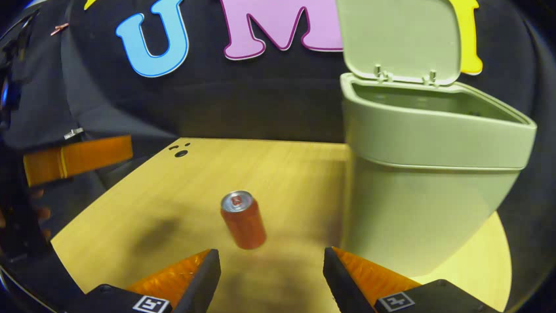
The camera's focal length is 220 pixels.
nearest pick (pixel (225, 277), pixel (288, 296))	pixel (288, 296)
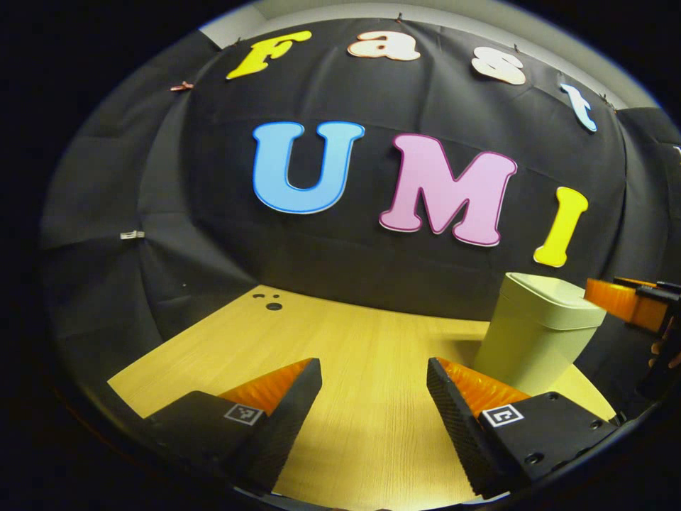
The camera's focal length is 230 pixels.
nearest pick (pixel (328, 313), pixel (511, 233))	pixel (511, 233)
